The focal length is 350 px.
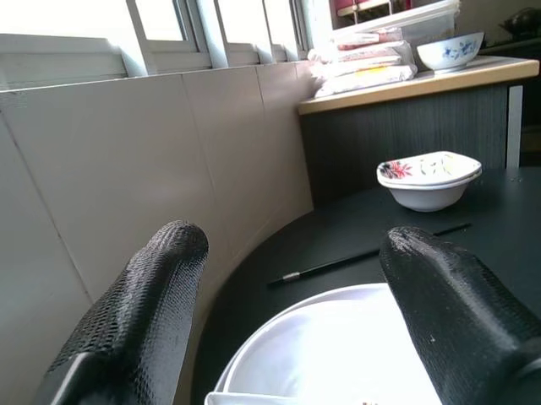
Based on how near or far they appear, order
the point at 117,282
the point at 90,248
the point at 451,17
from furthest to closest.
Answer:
1. the point at 451,17
2. the point at 90,248
3. the point at 117,282

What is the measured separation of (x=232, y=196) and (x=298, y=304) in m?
0.220

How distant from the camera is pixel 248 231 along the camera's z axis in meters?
0.511

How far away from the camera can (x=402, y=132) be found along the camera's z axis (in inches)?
26.64

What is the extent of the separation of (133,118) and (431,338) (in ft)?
1.039

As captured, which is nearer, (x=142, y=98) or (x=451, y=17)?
(x=142, y=98)

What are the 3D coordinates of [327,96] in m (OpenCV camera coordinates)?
(0.118, -0.231, 0.740)

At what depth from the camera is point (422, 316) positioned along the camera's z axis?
0.256 feet

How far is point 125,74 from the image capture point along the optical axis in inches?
16.52

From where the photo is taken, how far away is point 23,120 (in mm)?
232

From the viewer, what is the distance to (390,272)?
96 mm

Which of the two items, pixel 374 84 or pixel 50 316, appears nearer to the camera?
pixel 50 316

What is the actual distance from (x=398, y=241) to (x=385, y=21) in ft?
2.941

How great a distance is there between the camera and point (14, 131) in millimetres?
227

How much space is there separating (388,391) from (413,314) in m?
0.173

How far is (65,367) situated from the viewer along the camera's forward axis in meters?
0.055

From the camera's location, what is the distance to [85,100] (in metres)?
0.275

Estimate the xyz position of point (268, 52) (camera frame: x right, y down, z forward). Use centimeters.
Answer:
(-1.1, -34.2, 77.4)

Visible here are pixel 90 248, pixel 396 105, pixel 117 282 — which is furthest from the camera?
pixel 396 105

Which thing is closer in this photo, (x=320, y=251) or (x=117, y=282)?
(x=117, y=282)

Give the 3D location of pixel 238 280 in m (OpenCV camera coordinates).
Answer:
(-0.044, 0.099, 0.432)

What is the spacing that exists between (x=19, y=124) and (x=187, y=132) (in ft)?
0.595

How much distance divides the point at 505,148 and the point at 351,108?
0.956ft
